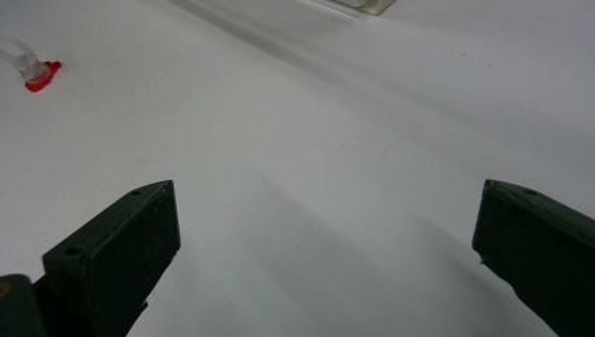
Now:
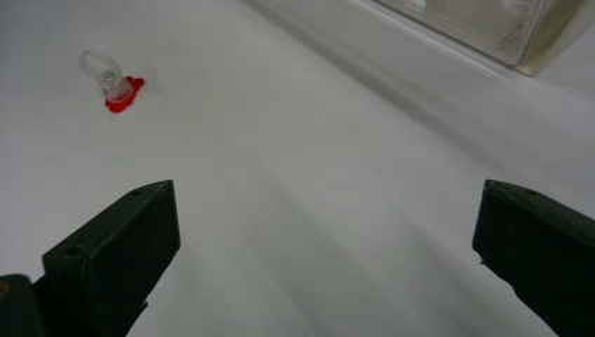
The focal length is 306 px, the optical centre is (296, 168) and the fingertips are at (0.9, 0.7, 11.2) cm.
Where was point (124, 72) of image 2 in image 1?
[40, 56]
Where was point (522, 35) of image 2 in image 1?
out of view
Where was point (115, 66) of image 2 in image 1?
[28, 50]
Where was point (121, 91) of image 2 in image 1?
[37, 73]
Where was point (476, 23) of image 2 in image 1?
out of view
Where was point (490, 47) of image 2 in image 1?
out of view
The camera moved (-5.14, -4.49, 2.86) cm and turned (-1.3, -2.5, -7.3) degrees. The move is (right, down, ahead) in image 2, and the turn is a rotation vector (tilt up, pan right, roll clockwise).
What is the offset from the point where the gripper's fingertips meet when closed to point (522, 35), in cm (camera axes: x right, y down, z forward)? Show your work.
Same point in image 1: out of view, so can't triangulate
Depth by eye ≈ 14.7 cm
Right of the camera = (x - centre x) * depth / focal length = (522 - 296) * 14.7 / 306 = 10.9 cm
Down from the camera = (y - centre y) * depth / focal length = (35 - 168) * 14.7 / 306 = -6.4 cm
Offset = (right, down, depth) - fingertips = (10.9, -6.4, 14.7) - (0.9, 0.7, 11.2) = (10.0, -7.1, 3.5) cm
Between the fingers? no
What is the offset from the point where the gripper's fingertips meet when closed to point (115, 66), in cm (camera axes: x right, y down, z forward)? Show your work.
Same point in image 1: (28, 50)
Lens distortion: small
Without the rotation = (28, 50) rotated by (1.3, 2.5, 7.3) degrees = (65, 15)
Shift in y = 15 - 66 = -51 px
Pixels from centre = 15 - 168 = -153 px
Depth = (focal length * move down - pixels from centre * move ahead) / shift = (306 * (-4.49) - (-153) * 2.86) / (-51) = (-1373.94 - (-437.58)) / (-51) = -936.36 / (-51) = 18.4 cm
Right of the camera = (x - centre x) * depth / focal length = (115 - 296) * 18.4 / 306 = -10.9 cm
Down from the camera = (y - centre y) * depth / focal length = (66 - 168) * 18.4 / 306 = -6.1 cm
Offset = (right, down, depth) - fingertips = (-10.9, -6.1, 18.4) - (0.9, 0.7, 11.2) = (-11.8, -6.8, 7.2) cm
Between the fingers? no
